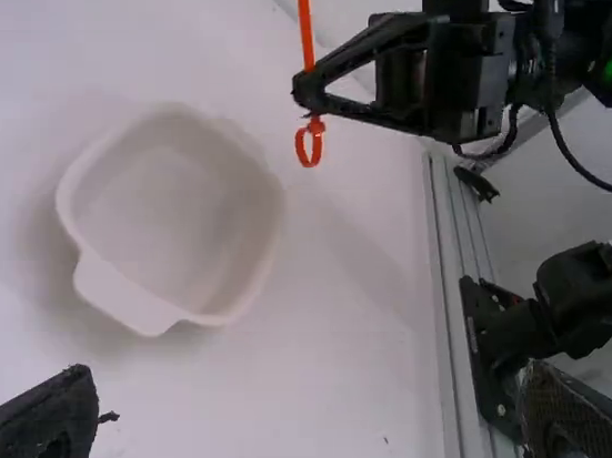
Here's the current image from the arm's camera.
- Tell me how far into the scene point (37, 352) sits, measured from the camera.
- 9.0 inches
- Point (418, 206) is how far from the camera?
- 28.5 inches
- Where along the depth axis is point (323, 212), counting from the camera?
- 20.0 inches
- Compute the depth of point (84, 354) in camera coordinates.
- 9.6 inches
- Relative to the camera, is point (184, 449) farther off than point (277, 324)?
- no
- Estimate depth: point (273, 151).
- 20.1 inches
